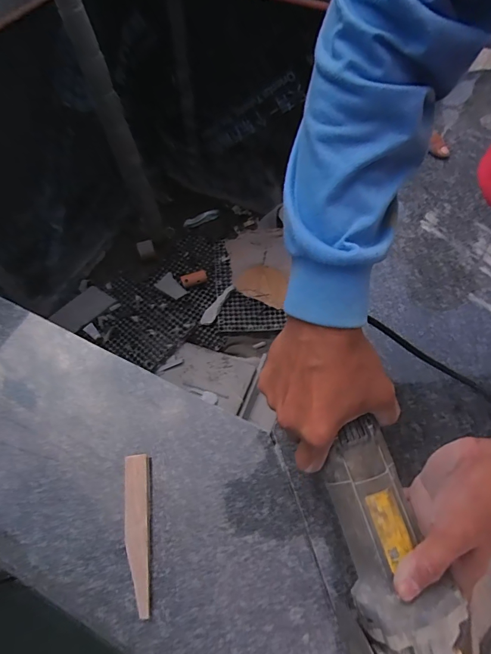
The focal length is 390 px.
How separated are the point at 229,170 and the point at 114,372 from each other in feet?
5.269

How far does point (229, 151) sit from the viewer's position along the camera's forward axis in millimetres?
1745

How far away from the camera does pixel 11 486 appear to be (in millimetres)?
394

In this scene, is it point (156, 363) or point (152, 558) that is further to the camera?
point (156, 363)

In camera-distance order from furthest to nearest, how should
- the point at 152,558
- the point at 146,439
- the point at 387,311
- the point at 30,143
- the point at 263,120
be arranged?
the point at 263,120 > the point at 30,143 > the point at 387,311 > the point at 146,439 > the point at 152,558

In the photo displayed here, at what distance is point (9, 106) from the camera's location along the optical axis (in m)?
1.228

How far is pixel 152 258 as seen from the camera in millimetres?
1911

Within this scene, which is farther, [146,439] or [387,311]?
[387,311]

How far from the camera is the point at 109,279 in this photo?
6.015 feet

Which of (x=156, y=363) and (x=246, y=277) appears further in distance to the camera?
(x=246, y=277)

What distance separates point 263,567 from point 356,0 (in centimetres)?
43.2

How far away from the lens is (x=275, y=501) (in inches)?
15.12

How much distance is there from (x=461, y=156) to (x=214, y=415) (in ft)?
1.755

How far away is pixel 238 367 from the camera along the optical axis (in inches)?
61.92

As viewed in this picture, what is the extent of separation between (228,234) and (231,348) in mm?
661

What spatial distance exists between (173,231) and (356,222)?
1.810 metres

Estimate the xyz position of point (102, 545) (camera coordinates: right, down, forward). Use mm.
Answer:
(-136, 208, 369)

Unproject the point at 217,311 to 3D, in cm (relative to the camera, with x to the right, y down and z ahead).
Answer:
(-12.2, -6.7, 171.8)

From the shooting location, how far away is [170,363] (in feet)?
5.195

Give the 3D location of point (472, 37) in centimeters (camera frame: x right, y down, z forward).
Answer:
(12.5, -16.0, 21.5)

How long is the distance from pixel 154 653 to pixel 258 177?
5.636 ft

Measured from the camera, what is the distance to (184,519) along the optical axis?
1.239 ft

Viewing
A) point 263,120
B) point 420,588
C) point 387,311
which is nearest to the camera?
point 420,588
